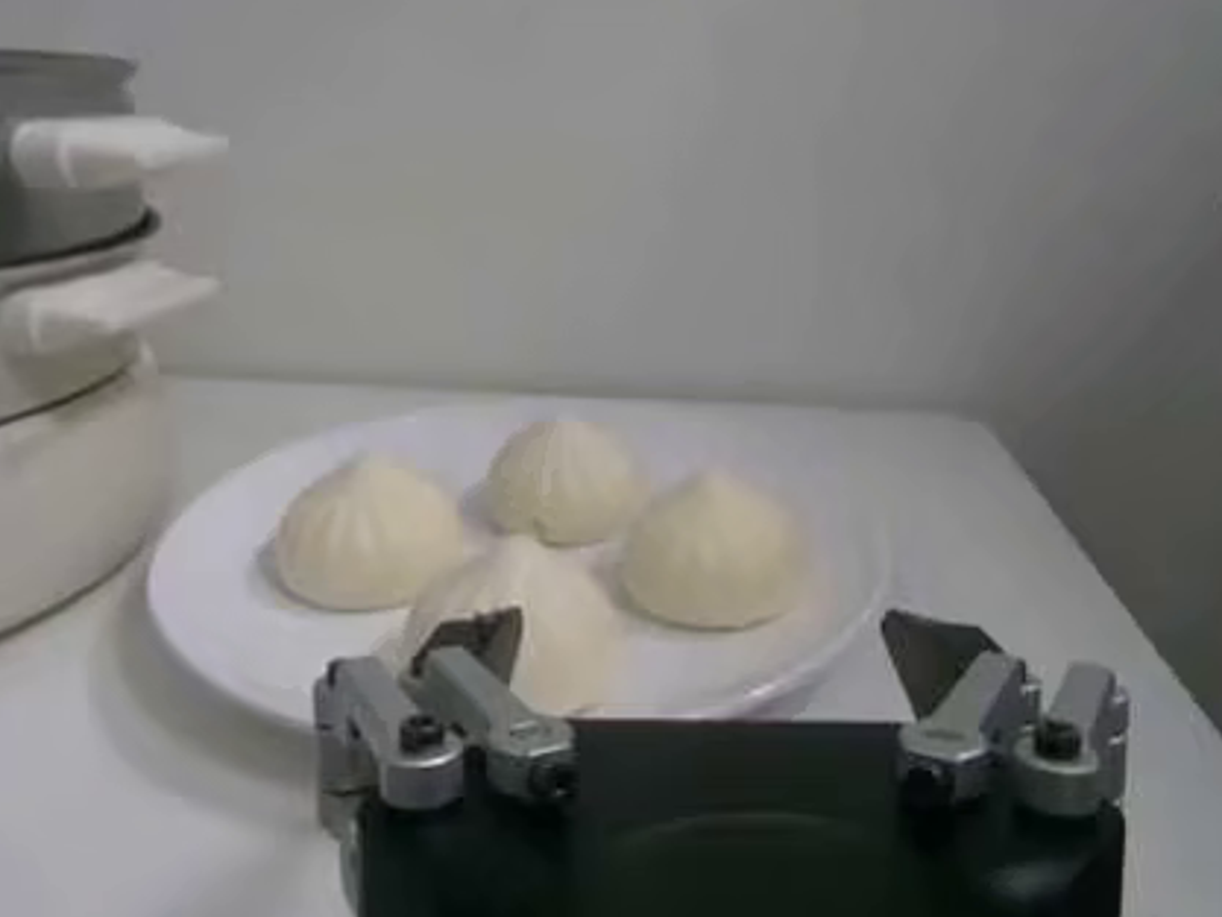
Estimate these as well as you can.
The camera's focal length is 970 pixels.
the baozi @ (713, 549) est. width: 7.6 centimeters.
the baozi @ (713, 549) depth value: 38.4 centimeters.
